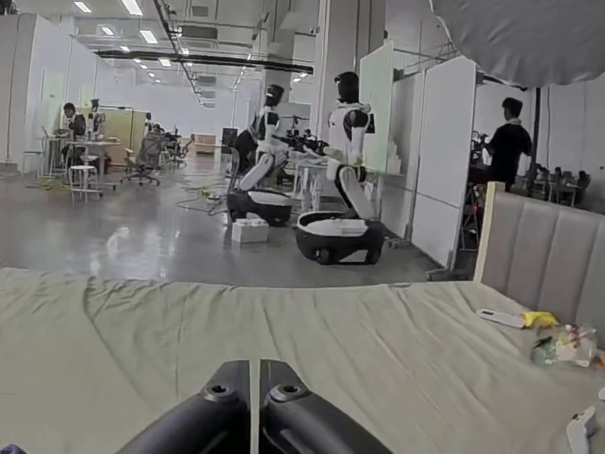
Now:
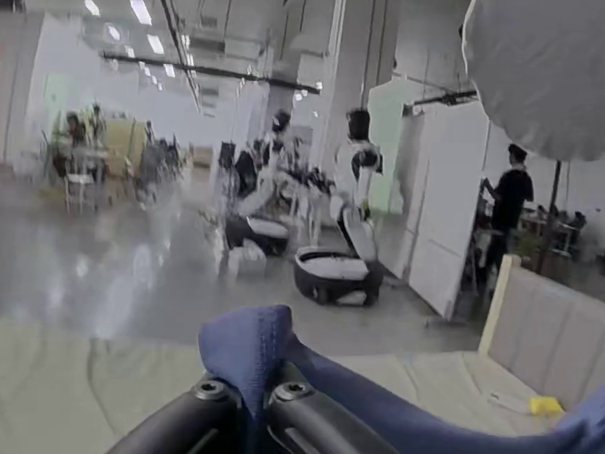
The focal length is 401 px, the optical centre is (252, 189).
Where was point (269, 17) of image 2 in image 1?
[259, 1]
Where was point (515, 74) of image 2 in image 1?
[477, 5]
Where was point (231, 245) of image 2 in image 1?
[234, 218]
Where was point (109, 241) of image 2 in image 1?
[117, 224]
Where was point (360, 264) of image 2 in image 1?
[359, 223]
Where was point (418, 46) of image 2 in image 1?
[410, 19]
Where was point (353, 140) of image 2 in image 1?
[343, 103]
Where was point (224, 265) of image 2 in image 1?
[228, 235]
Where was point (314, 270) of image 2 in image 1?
[314, 231]
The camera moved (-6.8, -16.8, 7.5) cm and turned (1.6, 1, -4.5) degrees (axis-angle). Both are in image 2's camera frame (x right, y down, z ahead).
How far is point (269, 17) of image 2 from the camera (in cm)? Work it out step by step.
In image 1: (259, 1)
Lens distortion: too large to triangulate
Depth ≈ 814.9 cm
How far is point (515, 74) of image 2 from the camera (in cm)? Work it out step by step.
In image 1: (477, 5)
Lens distortion: too large to triangulate
Depth ≈ 115.1 cm
